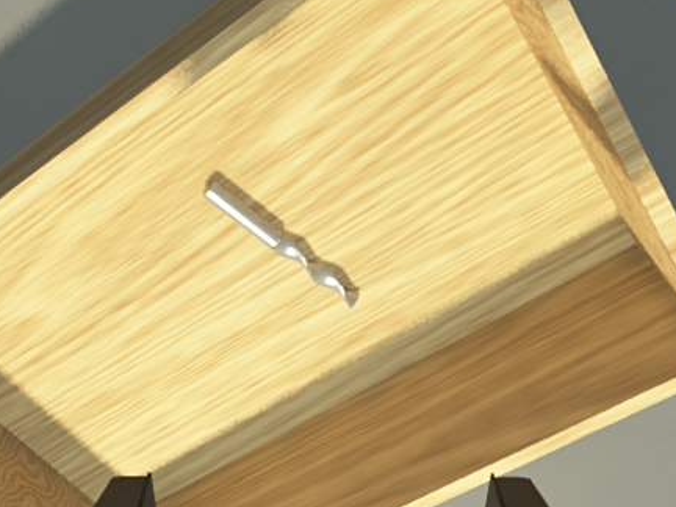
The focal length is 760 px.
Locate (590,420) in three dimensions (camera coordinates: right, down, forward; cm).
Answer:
(6.8, 4.5, 20.7)

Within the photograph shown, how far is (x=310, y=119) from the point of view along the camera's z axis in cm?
22.6

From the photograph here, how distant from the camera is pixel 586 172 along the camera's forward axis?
0.24m

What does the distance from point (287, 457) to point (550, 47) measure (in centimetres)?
16.7

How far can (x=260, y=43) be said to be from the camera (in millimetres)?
215

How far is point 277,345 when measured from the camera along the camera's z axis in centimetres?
26.5

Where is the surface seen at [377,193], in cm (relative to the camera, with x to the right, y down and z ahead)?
(1.2, -1.9, 23.8)

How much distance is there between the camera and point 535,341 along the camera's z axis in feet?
0.79

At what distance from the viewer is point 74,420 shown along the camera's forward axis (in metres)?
0.28

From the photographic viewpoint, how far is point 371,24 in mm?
214

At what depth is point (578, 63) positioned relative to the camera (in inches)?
6.30
